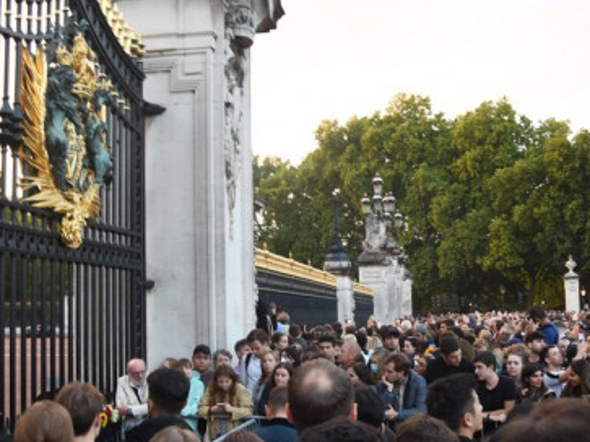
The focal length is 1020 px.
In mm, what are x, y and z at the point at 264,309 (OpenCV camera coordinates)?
(-425, 1232, 14255)

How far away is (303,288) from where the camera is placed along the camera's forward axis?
21148 millimetres

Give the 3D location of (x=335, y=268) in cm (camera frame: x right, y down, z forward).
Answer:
(115, 135, 2879)

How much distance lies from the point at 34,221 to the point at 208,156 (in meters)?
2.76

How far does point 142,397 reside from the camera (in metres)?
8.47

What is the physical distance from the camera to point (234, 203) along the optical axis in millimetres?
10852

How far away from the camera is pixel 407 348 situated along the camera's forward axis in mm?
13523

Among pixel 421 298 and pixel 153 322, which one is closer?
pixel 153 322

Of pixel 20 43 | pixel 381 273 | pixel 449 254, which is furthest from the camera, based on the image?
pixel 449 254

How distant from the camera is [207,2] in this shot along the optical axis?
988 centimetres

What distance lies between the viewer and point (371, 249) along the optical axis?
37999mm

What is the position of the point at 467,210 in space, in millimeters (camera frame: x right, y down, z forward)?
(10174, -621, 59864)

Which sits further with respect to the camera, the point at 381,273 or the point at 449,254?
the point at 449,254

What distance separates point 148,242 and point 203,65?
179 cm

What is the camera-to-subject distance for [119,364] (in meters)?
8.91

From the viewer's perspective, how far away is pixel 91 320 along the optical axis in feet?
28.0

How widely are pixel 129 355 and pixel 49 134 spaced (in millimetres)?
2636

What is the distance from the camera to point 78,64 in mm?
7787

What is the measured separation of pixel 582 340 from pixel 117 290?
7.91 meters

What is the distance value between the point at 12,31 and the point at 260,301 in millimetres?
8263

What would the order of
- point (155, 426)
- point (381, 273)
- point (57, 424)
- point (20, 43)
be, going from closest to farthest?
point (57, 424) → point (155, 426) → point (20, 43) → point (381, 273)

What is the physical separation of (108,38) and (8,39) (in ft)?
5.60

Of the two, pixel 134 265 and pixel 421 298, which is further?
pixel 421 298
